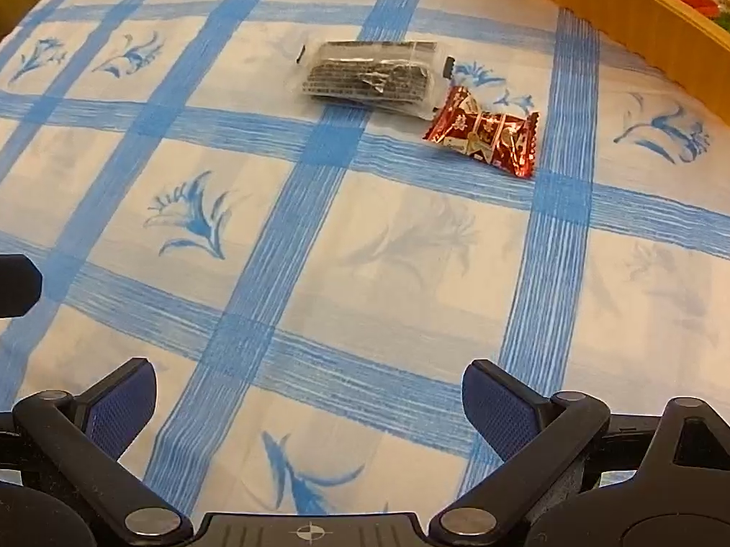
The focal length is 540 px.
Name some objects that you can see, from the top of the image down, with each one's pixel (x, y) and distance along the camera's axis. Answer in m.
- clear plastic snack packet: [411, 78], 0.267 m
- red candy wrapper: [507, 142], 0.241 m

